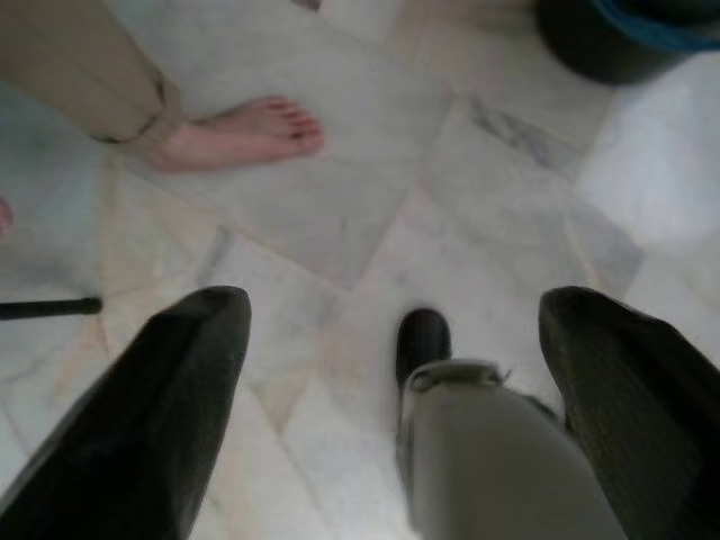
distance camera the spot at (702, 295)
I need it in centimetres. 60.8 centimetres.
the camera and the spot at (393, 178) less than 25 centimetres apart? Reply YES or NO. NO.
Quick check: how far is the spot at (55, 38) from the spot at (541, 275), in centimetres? 57.6 centimetres.
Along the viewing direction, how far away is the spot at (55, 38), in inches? 13.9 inches.
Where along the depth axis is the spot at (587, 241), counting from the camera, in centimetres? 61.5 centimetres.
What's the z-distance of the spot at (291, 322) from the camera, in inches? 24.5 inches.
